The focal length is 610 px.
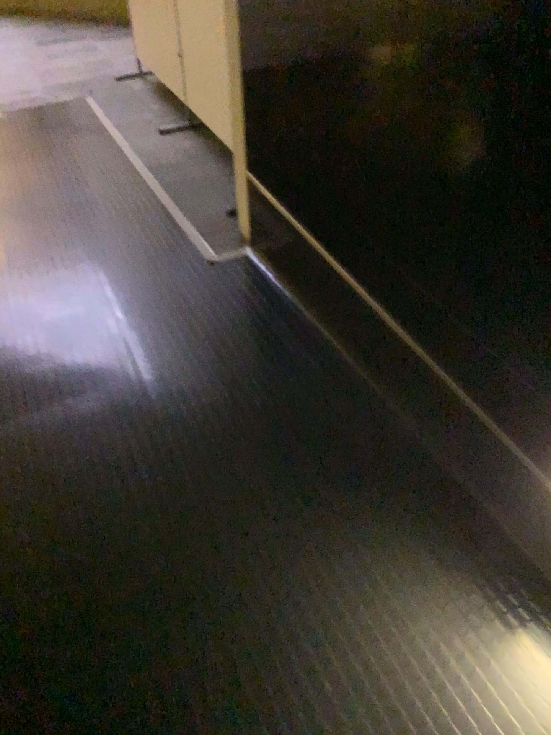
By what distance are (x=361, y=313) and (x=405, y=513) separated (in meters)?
0.60

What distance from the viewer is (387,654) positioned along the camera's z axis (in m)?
1.24

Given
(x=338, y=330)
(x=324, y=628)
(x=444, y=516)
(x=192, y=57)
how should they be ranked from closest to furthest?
(x=324, y=628), (x=444, y=516), (x=338, y=330), (x=192, y=57)

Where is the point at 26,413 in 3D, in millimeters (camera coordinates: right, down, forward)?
(-752, 163, 1857)

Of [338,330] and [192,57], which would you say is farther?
[192,57]

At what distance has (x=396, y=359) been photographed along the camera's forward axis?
1.70 meters

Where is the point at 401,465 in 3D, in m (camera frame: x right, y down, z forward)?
(0.34, 0.28, 1.64)

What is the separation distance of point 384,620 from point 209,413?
78 cm

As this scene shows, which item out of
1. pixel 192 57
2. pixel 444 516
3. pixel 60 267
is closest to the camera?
pixel 444 516

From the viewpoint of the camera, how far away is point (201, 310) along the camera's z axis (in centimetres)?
227

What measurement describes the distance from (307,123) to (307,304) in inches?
24.3

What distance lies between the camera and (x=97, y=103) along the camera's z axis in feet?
14.5

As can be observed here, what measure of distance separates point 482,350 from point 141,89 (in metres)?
4.17

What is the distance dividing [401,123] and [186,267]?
4.44 ft

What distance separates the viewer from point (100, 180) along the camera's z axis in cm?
336

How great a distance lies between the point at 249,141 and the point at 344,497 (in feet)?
4.48

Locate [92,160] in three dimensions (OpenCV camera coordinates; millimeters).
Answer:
(-1079, -1176, 3629)

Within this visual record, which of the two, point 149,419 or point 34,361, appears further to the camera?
point 34,361

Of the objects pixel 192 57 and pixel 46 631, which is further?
pixel 192 57

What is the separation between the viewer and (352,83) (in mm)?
1503

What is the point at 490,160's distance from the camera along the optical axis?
3.72ft

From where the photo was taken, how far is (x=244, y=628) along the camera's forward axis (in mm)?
1301

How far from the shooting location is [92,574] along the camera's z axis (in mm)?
1424
